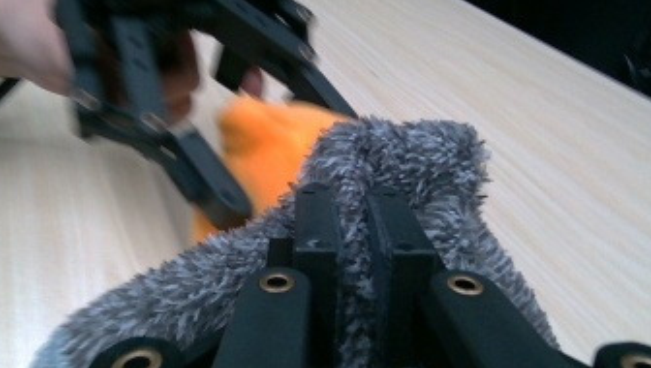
- the spot at <626, 175> depth (from camera): 35.1 cm
- depth order the spot at <636, 334> vs the spot at <541, 92> - farther: the spot at <541, 92>
- distance from the spot at <636, 334> to the spot at <564, 117>: 22.8 cm
- the spot at <405, 347> camera range: 7.6 cm
- the spot at <541, 45> vs the spot at <607, 324> depth delta: 28.5 cm
